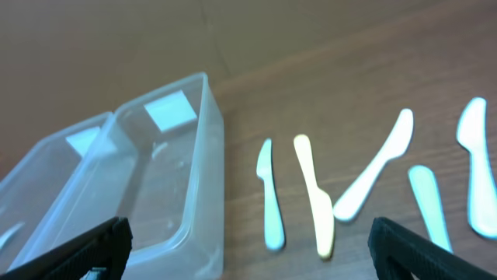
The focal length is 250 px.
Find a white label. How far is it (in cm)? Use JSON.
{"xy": [169, 110], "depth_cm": 47.3}
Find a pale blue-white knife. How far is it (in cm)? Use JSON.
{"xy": [273, 222], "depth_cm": 28.9}
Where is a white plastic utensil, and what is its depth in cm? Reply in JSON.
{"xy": [349, 203], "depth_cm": 27.1}
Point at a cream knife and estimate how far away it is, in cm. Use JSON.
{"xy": [321, 208], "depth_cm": 27.9}
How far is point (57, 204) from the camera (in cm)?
30.8
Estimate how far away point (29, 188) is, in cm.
45.2
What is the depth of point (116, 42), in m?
0.567
